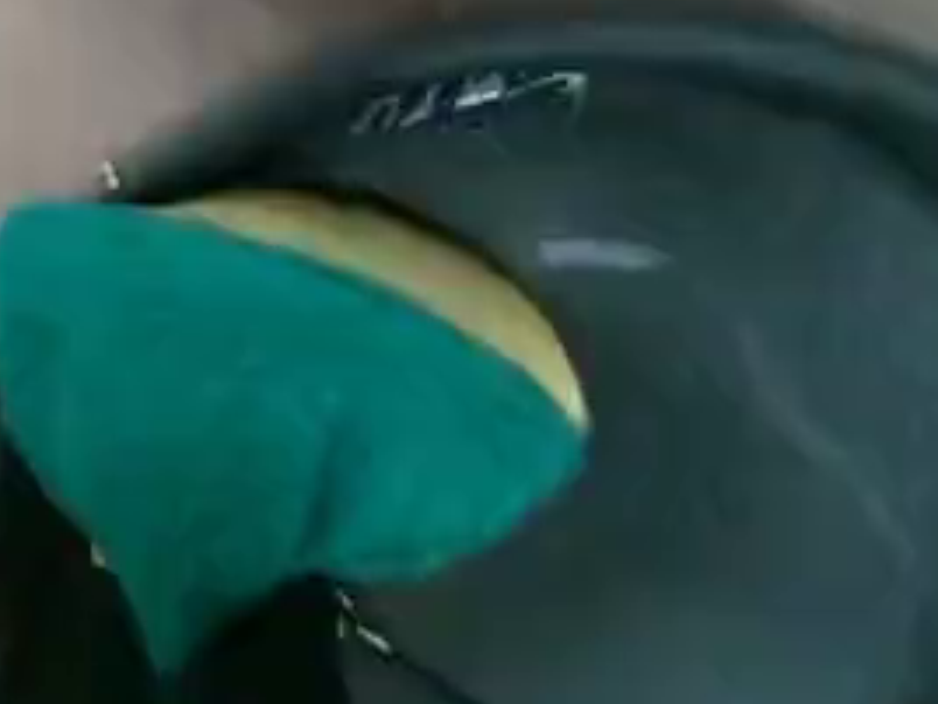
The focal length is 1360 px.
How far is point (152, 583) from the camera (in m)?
0.132
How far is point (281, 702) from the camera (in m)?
0.115
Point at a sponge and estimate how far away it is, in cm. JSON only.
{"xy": [267, 404], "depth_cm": 13.7}
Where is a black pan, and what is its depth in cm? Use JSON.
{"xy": [820, 471], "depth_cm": 17.2}
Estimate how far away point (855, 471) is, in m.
0.172
